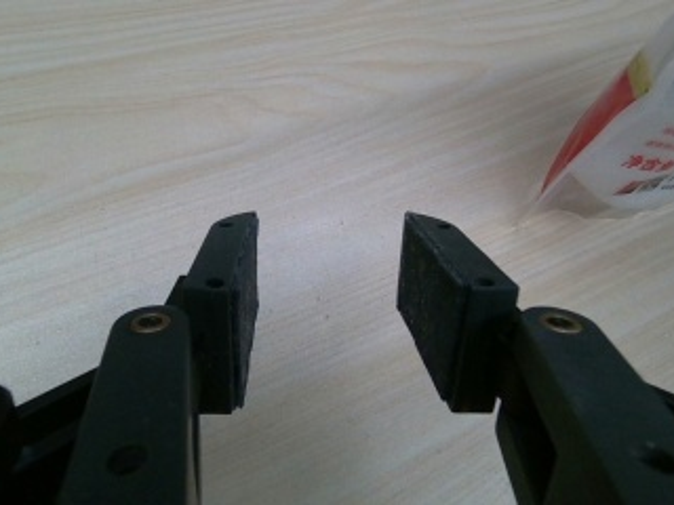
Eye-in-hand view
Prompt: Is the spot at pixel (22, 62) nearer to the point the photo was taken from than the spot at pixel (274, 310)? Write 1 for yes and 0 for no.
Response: 0

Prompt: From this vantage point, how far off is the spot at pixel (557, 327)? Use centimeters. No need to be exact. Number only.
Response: 8

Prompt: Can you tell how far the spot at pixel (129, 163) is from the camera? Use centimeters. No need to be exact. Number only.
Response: 16

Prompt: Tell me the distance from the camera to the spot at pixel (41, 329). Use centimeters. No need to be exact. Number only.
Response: 13

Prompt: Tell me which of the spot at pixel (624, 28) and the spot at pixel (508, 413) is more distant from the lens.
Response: spot at pixel (624, 28)

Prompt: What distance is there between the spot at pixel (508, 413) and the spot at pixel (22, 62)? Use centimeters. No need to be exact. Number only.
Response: 21

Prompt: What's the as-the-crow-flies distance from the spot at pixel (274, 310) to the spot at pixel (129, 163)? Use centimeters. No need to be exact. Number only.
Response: 8

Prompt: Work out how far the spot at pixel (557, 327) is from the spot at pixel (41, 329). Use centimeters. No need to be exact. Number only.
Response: 13

